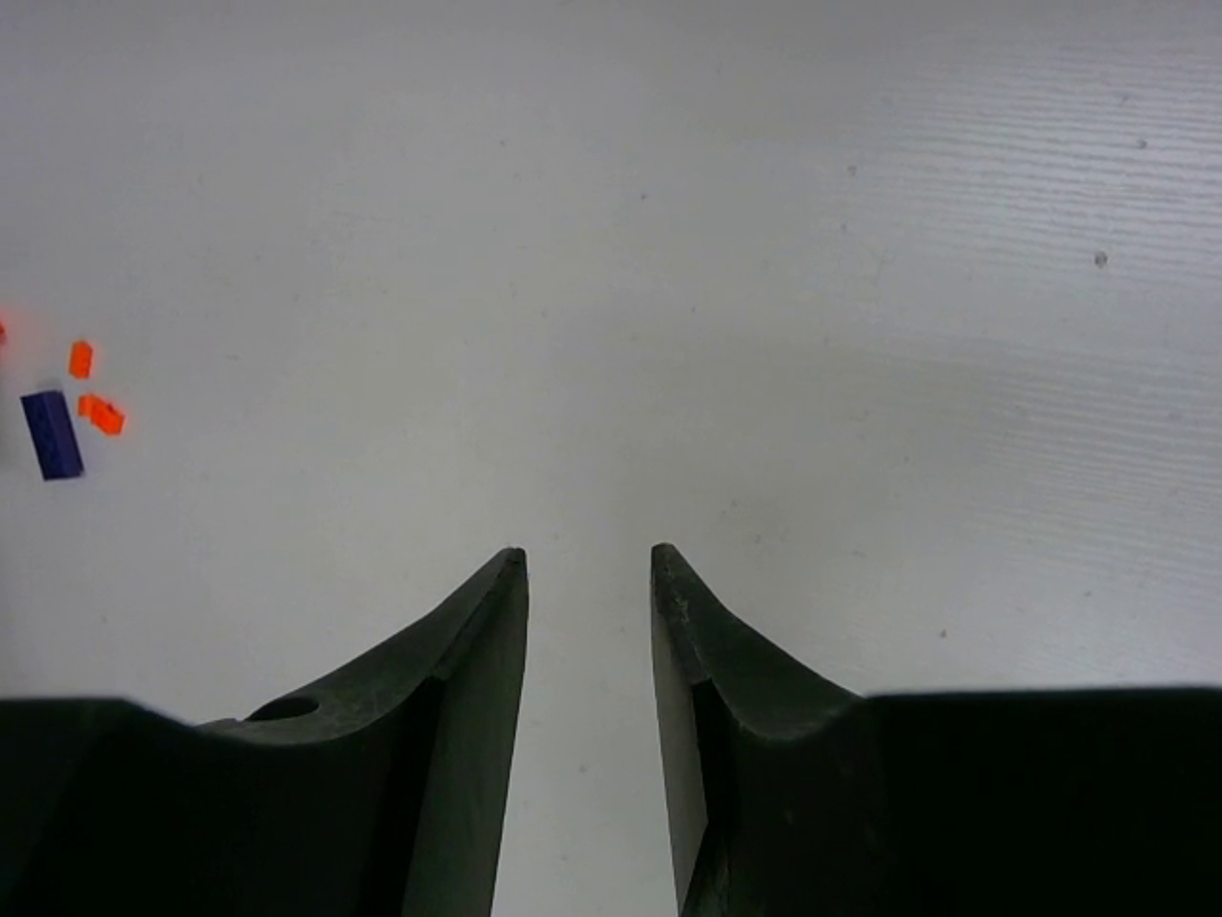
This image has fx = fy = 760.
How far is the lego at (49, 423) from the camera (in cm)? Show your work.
True size ≈ 6.3 cm
Edge pixels: (41, 393), (66, 479)
Size in pixels = sqrt((66 - 41)^2 + (479 - 393)^2) = 90 px
Depth = focal length * true size / size in pixels = 760 * 6.3 / 90 = 53.2 cm
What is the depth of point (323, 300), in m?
0.411
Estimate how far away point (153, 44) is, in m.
0.424
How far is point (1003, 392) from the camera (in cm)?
28.2
